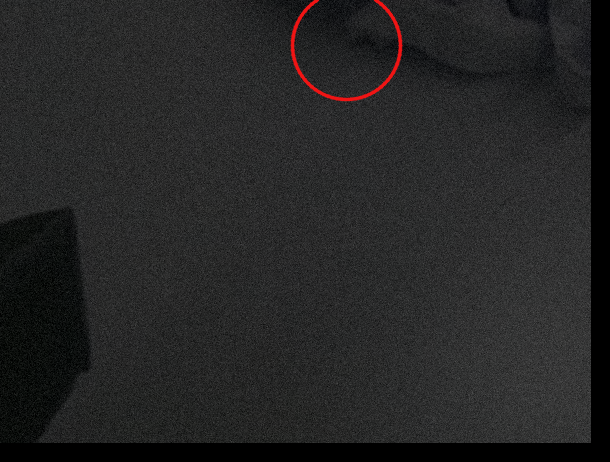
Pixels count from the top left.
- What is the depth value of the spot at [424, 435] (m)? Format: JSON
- {"value_m": 0.168}
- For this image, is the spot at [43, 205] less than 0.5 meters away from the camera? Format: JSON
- {"value": true}
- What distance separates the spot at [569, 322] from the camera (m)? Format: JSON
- {"value_m": 0.184}
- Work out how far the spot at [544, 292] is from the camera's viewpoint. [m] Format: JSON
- {"value_m": 0.191}
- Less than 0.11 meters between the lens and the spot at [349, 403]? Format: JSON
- {"value": false}
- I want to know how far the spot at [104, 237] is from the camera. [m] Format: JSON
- {"value_m": 0.212}
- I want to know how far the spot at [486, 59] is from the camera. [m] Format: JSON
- {"value_m": 0.237}
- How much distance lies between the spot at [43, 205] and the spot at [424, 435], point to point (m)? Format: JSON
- {"value_m": 0.132}
